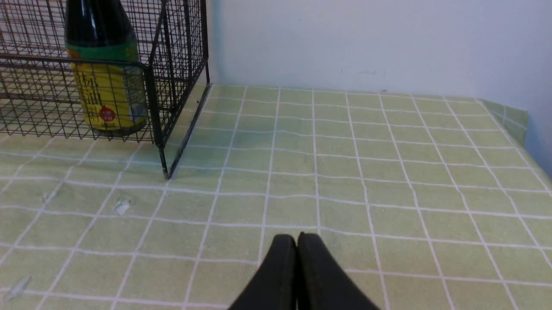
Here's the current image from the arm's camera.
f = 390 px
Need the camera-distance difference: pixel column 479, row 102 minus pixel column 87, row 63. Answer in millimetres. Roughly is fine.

276mm

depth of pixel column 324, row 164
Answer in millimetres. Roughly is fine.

436mm

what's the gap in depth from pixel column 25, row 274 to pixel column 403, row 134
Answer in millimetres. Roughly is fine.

207mm

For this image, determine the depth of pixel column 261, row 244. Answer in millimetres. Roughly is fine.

334mm

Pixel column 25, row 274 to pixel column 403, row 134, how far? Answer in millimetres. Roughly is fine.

422mm

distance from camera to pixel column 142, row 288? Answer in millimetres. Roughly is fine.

292mm

